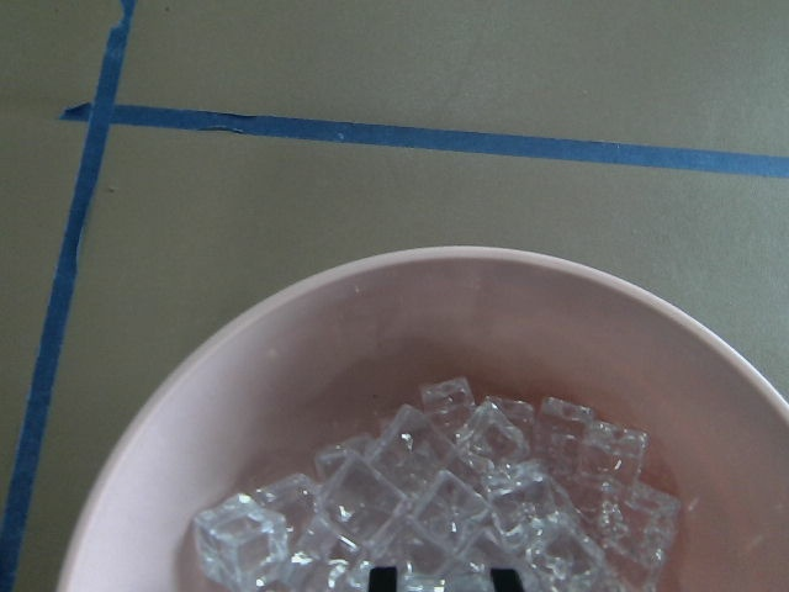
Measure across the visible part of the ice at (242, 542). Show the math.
Actual span ≈ 2.8 cm
Endpoints: (200, 553), (286, 532)
Apparent span = √((286 - 200)² + (553 - 532)²) = 89 px
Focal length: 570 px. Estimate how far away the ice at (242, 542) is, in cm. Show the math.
Depth = focal length · actual span / apparent span = 570 · 2.8 / 89 = 17.9 cm
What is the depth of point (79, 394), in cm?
24.2
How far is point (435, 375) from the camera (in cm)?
21.3
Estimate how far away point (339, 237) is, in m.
0.256
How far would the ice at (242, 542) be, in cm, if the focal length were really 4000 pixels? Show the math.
Depth = focal length · actual span / apparent span = 4000 · 2.8 / 89 = 125.8 cm
